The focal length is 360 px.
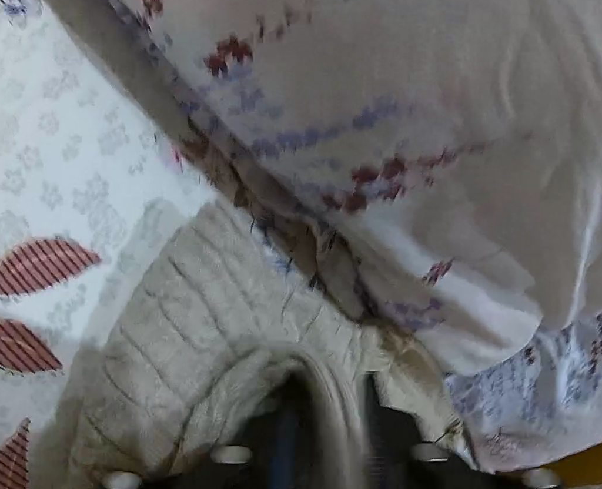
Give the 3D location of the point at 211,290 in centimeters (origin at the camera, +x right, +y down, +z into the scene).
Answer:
(-3.2, 1.6, 12.8)

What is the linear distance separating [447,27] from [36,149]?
11.9 centimetres

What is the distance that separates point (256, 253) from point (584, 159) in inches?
5.23

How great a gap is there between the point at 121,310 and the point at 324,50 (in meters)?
0.096

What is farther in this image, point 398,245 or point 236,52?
point 398,245

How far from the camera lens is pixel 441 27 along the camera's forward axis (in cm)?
7.9

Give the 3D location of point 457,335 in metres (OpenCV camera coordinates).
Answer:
(0.090, 0.051, 0.190)

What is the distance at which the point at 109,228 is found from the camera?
0.104m

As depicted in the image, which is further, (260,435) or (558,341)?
(558,341)

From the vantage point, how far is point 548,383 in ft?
0.945

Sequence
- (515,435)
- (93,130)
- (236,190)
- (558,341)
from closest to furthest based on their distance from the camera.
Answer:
(93,130)
(236,190)
(558,341)
(515,435)

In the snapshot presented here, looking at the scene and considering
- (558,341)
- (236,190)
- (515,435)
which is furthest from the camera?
(515,435)

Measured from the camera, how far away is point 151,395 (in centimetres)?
9.6

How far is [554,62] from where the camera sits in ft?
0.249

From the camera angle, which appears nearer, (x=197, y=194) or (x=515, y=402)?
(x=197, y=194)

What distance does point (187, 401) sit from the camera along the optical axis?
0.339 ft

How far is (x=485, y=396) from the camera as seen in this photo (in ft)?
1.021

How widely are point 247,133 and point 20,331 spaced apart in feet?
0.322

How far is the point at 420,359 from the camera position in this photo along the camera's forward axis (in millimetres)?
209

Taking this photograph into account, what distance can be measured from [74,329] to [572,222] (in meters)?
0.178

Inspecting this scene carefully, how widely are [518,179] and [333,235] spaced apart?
3.78 inches

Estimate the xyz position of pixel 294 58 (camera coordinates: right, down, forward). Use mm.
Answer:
(-3, -54, 96)

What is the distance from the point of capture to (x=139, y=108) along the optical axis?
0.393 feet
